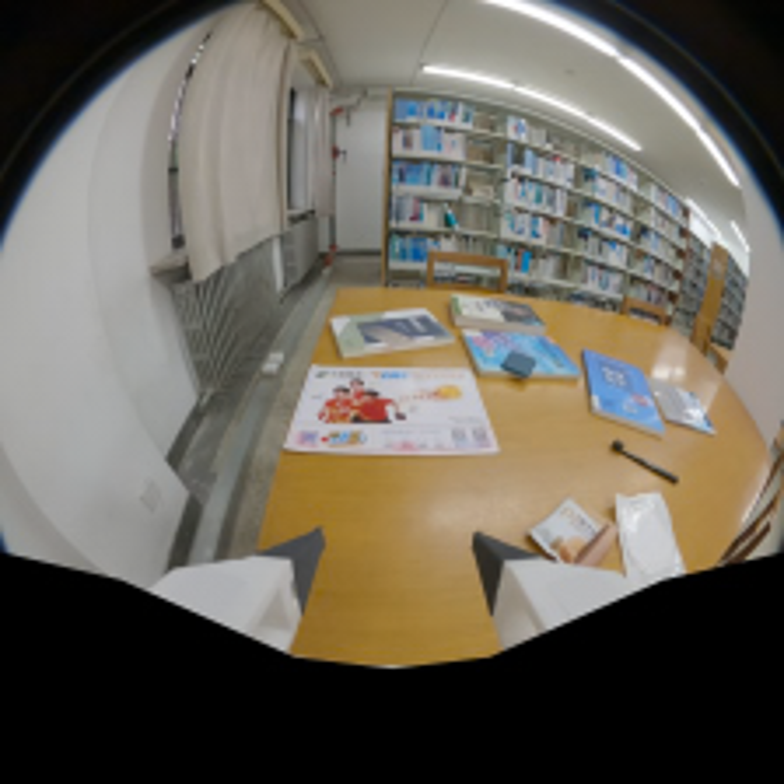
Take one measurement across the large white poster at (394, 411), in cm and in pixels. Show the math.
Actual span ≈ 31.6 cm
Edges: (299, 411), (484, 411)
Span in the image = 484 − 299 = 185 px
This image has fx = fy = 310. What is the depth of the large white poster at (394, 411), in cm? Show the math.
Depth = focal length × actual span / span in the image = 310 × 31.6 / 185 = 53.0 cm
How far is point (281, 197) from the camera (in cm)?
189.4
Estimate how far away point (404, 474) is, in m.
0.403
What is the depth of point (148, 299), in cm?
98.3
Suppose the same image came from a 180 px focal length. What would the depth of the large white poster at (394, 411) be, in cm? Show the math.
Depth = focal length × actual span / span in the image = 180 × 31.6 / 185 = 30.7 cm
